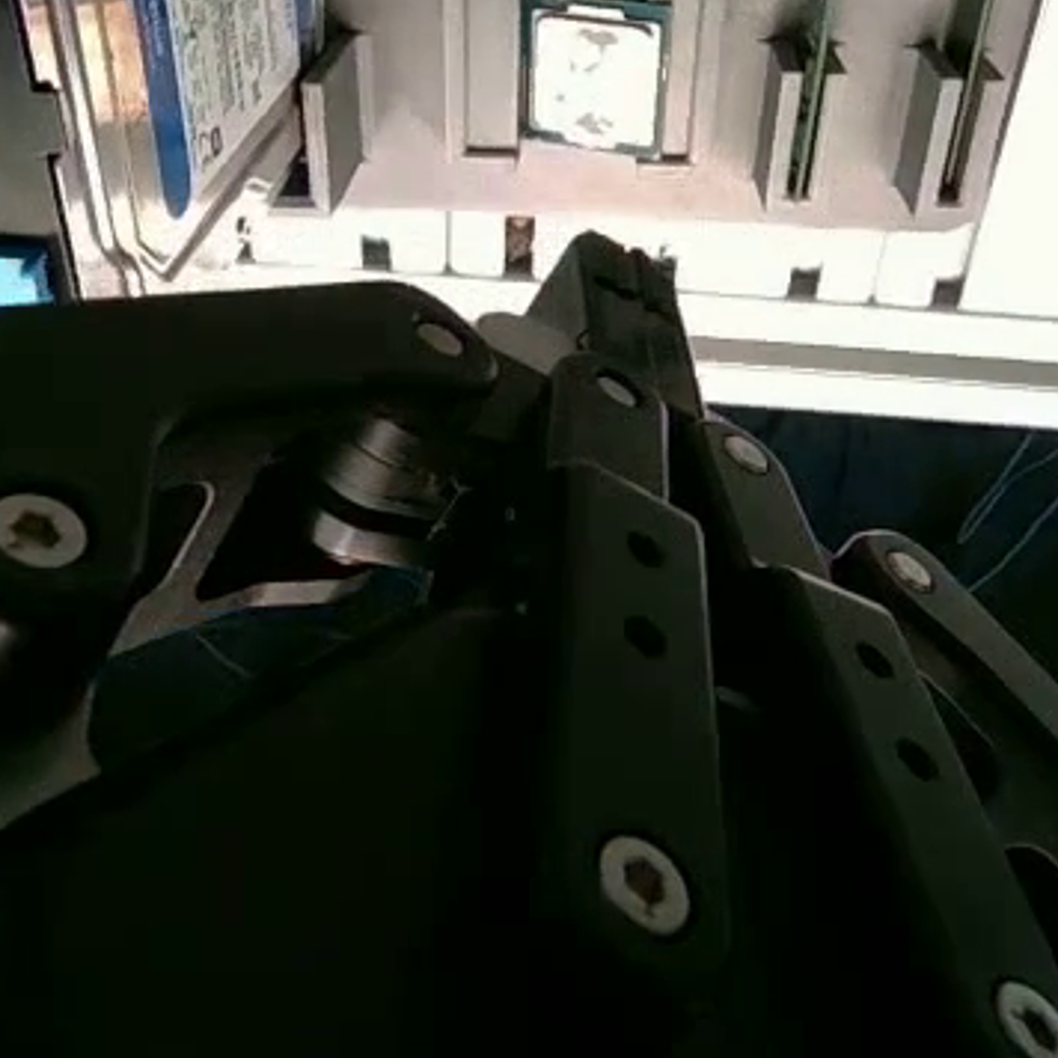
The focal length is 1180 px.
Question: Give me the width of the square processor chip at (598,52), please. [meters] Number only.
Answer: 0.033

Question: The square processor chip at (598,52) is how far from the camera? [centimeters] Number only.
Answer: 28.0

